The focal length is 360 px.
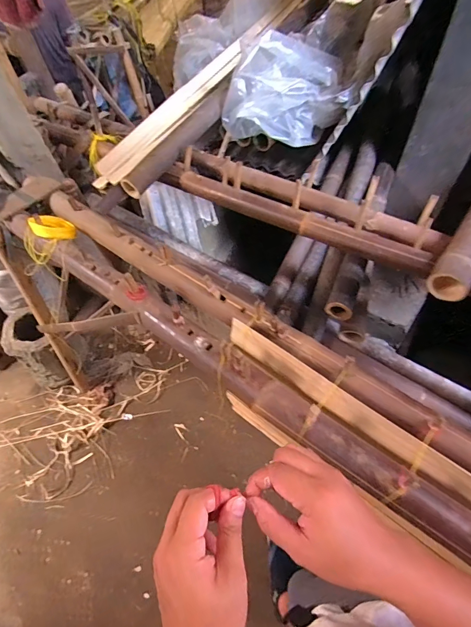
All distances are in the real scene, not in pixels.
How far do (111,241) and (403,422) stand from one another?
2.516ft

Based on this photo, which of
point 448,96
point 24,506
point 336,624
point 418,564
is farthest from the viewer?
point 24,506

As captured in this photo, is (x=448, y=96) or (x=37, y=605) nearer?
(x=448, y=96)

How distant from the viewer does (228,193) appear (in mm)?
1020

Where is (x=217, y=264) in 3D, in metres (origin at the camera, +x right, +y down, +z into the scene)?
(-0.077, -0.212, 1.559)

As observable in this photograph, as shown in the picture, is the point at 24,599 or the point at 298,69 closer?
the point at 298,69

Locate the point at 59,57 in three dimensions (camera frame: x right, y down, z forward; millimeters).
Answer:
(-995, -1453, 2058)

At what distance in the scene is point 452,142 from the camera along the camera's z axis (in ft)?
3.684

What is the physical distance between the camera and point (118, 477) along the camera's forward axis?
1.463 meters

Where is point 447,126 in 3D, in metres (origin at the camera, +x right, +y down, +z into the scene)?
(0.644, -0.569, 1.105)

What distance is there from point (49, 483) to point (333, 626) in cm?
139.5

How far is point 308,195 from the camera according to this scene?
37.86 inches

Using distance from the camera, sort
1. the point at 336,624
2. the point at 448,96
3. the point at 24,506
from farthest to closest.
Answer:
1. the point at 24,506
2. the point at 448,96
3. the point at 336,624

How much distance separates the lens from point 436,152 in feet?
3.871

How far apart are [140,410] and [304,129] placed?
128.8 cm

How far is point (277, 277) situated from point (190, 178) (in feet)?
1.667

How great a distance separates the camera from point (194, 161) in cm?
110.4

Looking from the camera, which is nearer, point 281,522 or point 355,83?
point 281,522

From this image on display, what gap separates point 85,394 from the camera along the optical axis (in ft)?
5.370

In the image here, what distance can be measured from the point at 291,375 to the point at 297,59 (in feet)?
3.076

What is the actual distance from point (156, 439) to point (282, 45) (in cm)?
146.5

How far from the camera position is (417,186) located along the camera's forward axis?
1.288 meters

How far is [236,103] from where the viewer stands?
42.79 inches
